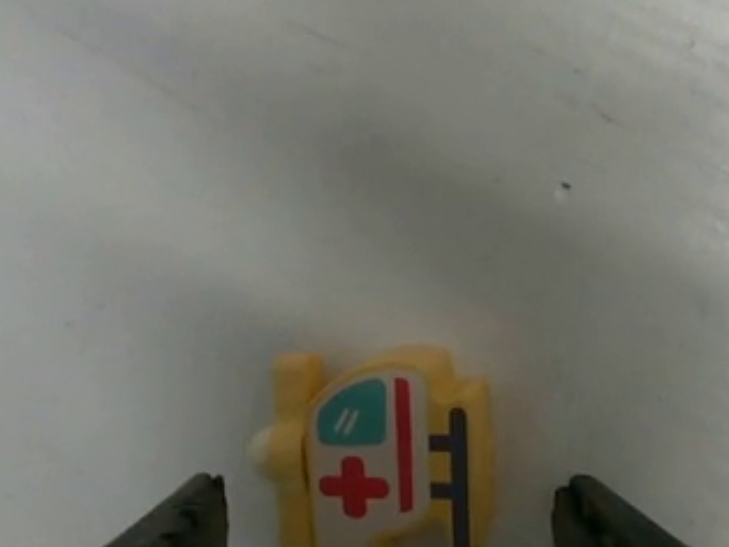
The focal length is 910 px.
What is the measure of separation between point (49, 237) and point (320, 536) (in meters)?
0.074

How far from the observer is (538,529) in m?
0.148

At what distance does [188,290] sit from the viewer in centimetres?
16.1

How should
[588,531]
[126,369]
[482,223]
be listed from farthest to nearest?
[126,369]
[482,223]
[588,531]

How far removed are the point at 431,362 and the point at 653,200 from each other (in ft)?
0.138

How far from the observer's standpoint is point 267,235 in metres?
0.156

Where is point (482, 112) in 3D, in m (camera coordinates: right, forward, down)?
(0.018, 0.144, -0.025)

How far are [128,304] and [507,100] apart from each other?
0.247ft

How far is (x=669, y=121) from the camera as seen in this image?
0.136 m

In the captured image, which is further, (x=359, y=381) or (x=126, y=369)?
(x=126, y=369)

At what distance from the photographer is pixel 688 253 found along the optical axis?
13.7 cm

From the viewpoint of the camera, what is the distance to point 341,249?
15.2 cm

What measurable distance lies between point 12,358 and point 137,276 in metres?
0.032

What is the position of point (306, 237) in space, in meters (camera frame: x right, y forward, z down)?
(-0.010, 0.154, -0.006)

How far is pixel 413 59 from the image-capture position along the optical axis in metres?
0.146

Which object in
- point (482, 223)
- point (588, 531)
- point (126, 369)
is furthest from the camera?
point (126, 369)

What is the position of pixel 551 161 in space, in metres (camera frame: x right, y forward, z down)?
(0.029, 0.141, -0.017)

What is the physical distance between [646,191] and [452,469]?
5.2 cm

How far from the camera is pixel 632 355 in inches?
5.53

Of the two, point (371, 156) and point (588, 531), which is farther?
point (371, 156)

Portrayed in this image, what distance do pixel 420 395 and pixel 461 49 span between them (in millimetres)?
54

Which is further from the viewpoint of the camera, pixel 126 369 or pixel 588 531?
pixel 126 369

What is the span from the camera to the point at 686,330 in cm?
13.8
